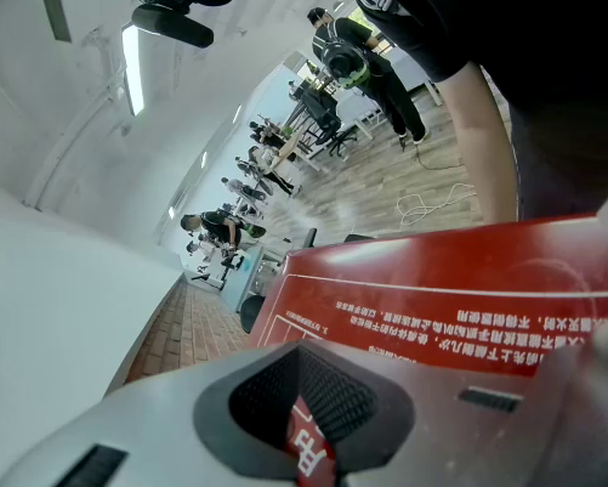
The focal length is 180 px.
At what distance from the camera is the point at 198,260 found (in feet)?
10.948

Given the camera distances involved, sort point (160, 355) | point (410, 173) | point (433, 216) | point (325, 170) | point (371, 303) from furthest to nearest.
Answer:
point (325, 170), point (410, 173), point (433, 216), point (160, 355), point (371, 303)

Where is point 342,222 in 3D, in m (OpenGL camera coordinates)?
(0.445, 0.238, -2.075)

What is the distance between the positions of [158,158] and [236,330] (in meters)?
2.918

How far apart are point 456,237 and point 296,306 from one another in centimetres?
12.0

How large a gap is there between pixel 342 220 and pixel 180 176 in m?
2.687

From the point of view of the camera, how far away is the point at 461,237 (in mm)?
73

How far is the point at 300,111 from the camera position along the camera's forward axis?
9.868 ft

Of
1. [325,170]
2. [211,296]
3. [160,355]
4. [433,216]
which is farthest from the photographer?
[325,170]

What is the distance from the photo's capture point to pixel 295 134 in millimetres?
3099

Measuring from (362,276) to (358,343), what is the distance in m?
0.040

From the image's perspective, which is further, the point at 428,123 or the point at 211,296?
the point at 211,296

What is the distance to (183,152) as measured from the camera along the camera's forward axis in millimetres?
2515

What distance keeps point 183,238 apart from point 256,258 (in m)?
2.295

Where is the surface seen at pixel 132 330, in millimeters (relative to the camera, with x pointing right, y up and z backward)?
(-405, -206, -305)

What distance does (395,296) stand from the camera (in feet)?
0.286

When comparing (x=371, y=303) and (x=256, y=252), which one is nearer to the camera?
(x=371, y=303)

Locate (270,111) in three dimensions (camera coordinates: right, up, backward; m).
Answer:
(-0.742, 3.052, -3.659)

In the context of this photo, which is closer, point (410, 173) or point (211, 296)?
point (410, 173)

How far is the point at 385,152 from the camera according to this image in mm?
2042

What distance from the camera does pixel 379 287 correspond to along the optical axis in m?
0.098

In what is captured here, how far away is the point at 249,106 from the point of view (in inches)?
139.68

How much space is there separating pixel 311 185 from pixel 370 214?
5.296ft
